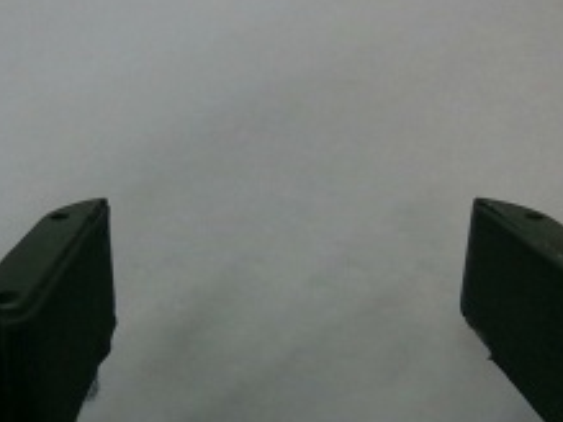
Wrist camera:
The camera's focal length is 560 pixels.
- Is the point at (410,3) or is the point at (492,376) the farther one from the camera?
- the point at (410,3)
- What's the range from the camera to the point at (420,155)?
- 140 millimetres
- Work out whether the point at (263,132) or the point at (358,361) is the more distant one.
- the point at (263,132)
